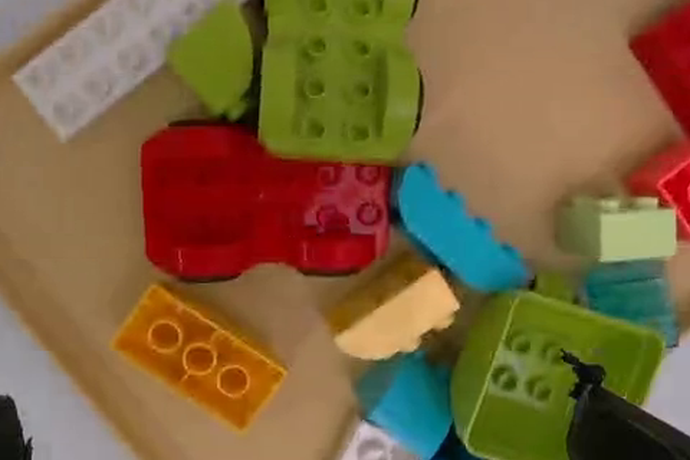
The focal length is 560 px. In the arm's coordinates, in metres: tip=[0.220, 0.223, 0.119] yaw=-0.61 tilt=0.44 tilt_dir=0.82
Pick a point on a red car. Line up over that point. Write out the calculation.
Red car: at (201, 200)
Going straight down, the gripper lands at: (274, 290)
Gap right in the picture ≈ -0.028 m
Gap up in the picture ≈ 0.039 m
Picture right, in the arm's axes = (cos(yaw), sin(yaw)) = (cos(-0.61), sin(-0.61)) = (0.820, -0.573)
Picture up, in the arm's axes = (-sin(yaw), cos(yaw)) = (0.573, 0.820)
Move = gap right · picture right + gap up · picture up = -0.028 · (0.820, -0.573) + 0.039 · (0.573, 0.820) = (-0.001, 0.048) m
Goal = tip + move = (0.220, 0.223) + (-0.001, 0.048) = (0.219, 0.271) m
Distance to move = √((-0.001)² + 0.048²) = 0.048 m
Lined up before the move (within 0.02 m)? 0.048 ≥ 0.02, so no
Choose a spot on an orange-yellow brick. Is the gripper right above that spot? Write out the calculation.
Orange-yellow brick: at (199, 355)
Going straight down, the gripper lands at: (274, 290)
Gap right in the picture ≈ -0.031 m
Gap up in the picture ≈ -0.023 m
Picture right, in the arm's axes = (cos(yaw), sin(yaw)) = (cos(-0.61), sin(-0.61)) = (0.820, -0.573)
Picture up, in the arm's axes = (-sin(yaw), cos(yaw)) = (0.573, 0.820)
Move = gap right · picture right + gap up · picture up = -0.031 · (0.820, -0.573) + (-0.023) · (0.573, 0.820) = (-0.039, -0.001) m
Goal = tip + move = (0.220, 0.223) + (-0.039, -0.001) = (0.181, 0.222) m
Distance to move = √((-0.039)² + (-0.001)²) = 0.039 m
Lined up (within 0.02 m)? 0.039 ≥ 0.02, so no
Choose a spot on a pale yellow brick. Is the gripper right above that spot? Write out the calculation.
Pale yellow brick: at (393, 308)
Going straight down, the gripper lands at: (274, 290)
Gap right in the picture ≈ 0.045 m
Gap up in the picture ≈ -0.003 m
Picture right, in the arm's axes = (cos(yaw), sin(yaw)) = (cos(-0.61), sin(-0.61)) = (0.820, -0.573)
Picture up, in the arm's axes = (-sin(yaw), cos(yaw)) = (0.573, 0.820)
Move = gap right · picture right + gap up · picture up = 0.045 · (0.820, -0.573) + (-0.003) · (0.573, 0.820) = (0.035, -0.028) m
Goal = tip + move = (0.220, 0.223) + (0.035, -0.028) = (0.255, 0.195) m
Distance to move = √(0.035² + (-0.028)²) = 0.045 m
Lined up (within 0.02 m)? 0.045 ≥ 0.02, so no
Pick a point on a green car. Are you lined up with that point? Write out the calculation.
Green car: at (339, 33)
Going straight down, the gripper lands at: (274, 290)
Gap right in the picture ≈ 0.023 m
Gap up in the picture ≈ 0.099 m
Picture right, in the arm's axes = (cos(yaw), sin(yaw)) = (cos(-0.61), sin(-0.61)) = (0.820, -0.573)
Picture up, in the arm's axes = (-sin(yaw), cos(yaw)) = (0.573, 0.820)
Move = gap right · picture right + gap up · picture up = 0.023 · (0.820, -0.573) + 0.099 · (0.573, 0.820) = (0.076, 0.068) m
Goal = tip + move = (0.220, 0.223) + (0.076, 0.068) = (0.296, 0.291) m
Distance to move = √(0.076² + 0.068²) = 0.102 m
Lined up (within 0.02 m)? 0.102 ≥ 0.02, so no
